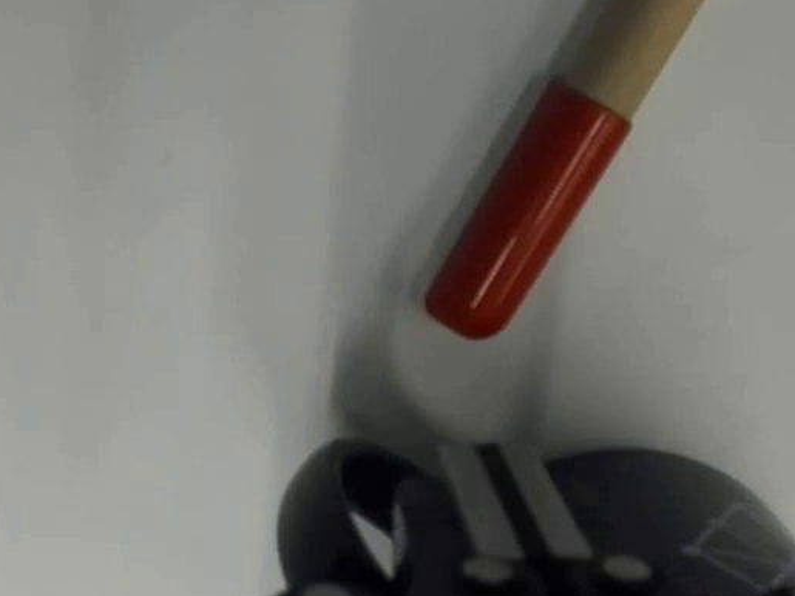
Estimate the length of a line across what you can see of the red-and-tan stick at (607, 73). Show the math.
True size ~ 1.4 cm
Opposite edges: (576, 54), (644, 96)
Size in the image = sqrt((644 - 576)**2 + (96 - 54)**2) = 80 px
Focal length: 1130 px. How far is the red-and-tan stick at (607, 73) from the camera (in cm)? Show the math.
Depth = focal length * true size / size in the image = 1130 * 1.4 / 80 = 19.8 cm
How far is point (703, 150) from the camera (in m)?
0.22
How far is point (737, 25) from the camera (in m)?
0.21
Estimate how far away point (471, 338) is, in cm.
21.7
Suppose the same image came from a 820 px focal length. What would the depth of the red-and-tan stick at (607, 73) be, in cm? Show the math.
Depth = focal length * true size / size in the image = 820 * 1.4 / 80 = 14.3 cm
